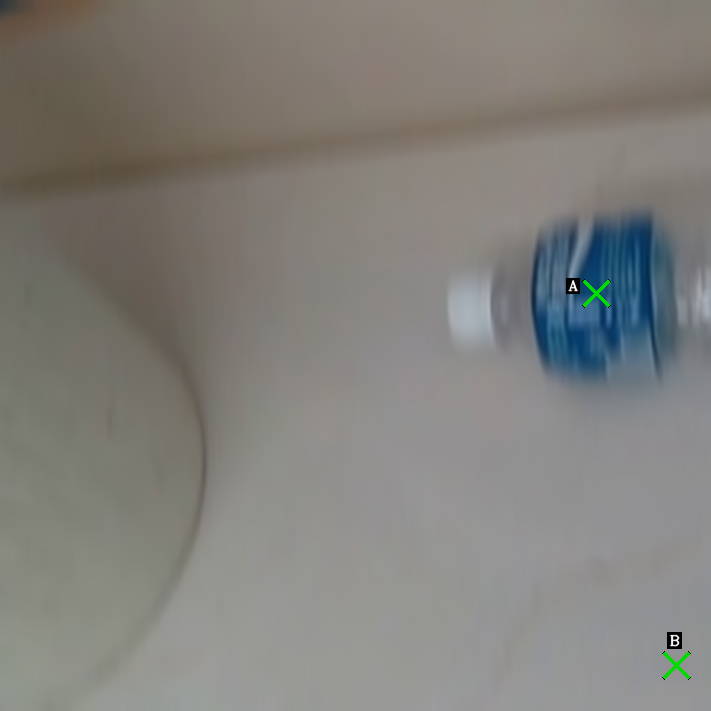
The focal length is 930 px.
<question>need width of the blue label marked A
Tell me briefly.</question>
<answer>Somewhere near 5.5 cm.</answer>
